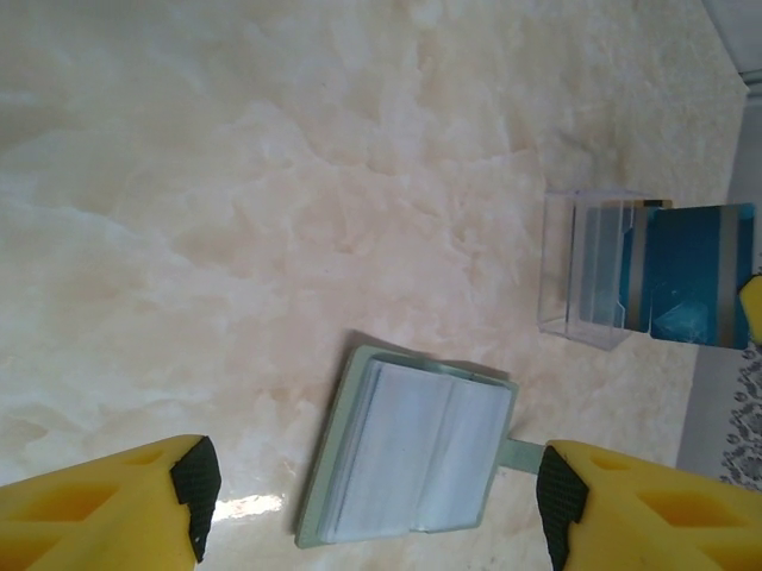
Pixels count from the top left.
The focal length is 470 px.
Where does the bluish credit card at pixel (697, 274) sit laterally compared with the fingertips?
Right by 20 cm.

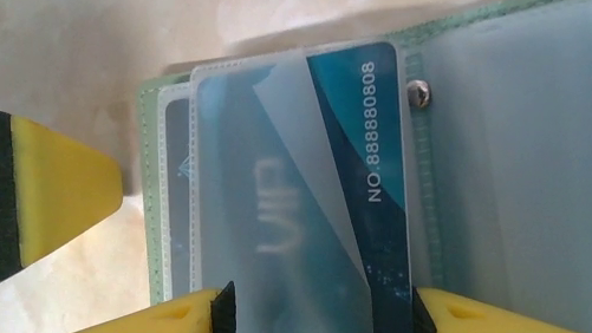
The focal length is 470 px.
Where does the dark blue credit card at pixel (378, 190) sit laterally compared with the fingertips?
Right by 1 cm.

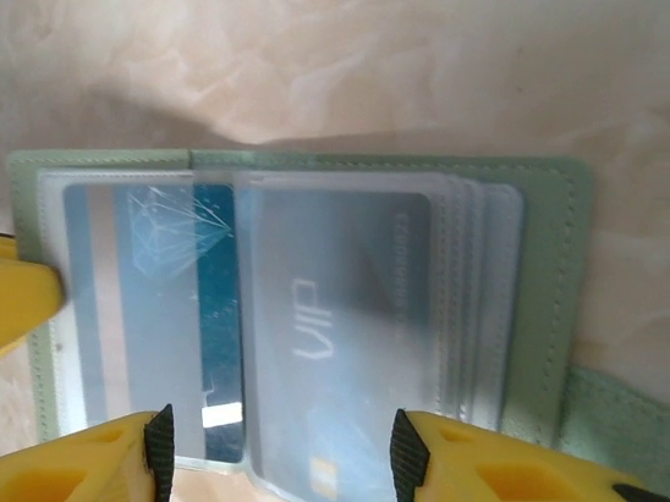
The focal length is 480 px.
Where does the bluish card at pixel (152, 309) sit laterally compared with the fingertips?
Left by 4 cm.

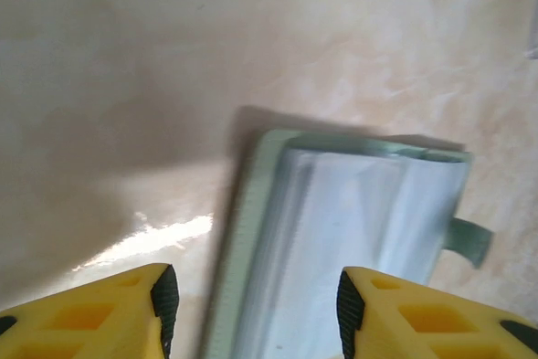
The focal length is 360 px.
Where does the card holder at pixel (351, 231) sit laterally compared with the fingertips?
Right by 4 cm.

